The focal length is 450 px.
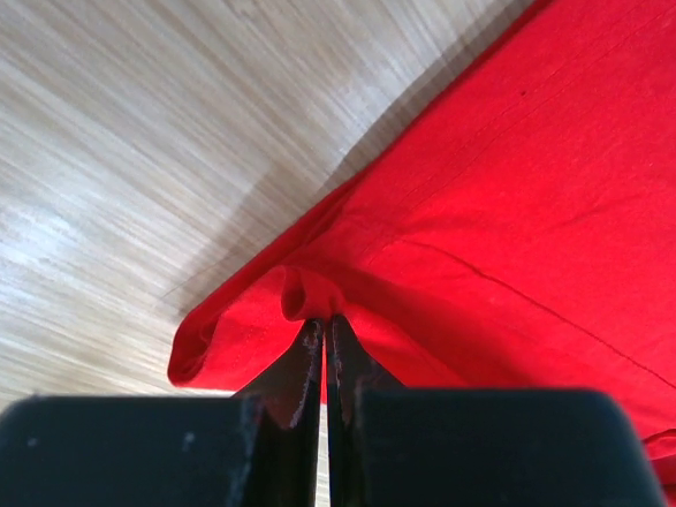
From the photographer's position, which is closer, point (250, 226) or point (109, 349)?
point (250, 226)

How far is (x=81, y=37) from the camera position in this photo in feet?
0.350

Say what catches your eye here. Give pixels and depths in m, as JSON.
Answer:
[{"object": "red cloth", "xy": [509, 217], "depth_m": 0.162}]

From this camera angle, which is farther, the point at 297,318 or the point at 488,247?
the point at 488,247

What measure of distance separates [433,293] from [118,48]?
138mm

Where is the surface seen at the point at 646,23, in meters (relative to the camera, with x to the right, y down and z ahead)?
(0.080, -0.059, 0.118)

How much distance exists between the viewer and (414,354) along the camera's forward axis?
0.209 m

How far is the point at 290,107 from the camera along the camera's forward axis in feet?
0.410

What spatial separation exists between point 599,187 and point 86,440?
0.562ft

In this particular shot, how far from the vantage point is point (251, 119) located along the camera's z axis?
0.126 metres

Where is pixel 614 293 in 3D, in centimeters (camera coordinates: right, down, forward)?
(12.6, 1.8, 20.4)

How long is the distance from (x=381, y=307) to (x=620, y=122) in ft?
0.342

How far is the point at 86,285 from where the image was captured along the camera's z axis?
0.167 meters

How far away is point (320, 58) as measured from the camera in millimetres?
116

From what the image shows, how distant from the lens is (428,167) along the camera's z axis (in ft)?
0.460

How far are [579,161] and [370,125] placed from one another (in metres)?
0.073

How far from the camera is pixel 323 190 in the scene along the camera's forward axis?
5.77 inches

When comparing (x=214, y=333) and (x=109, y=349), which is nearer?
(x=214, y=333)
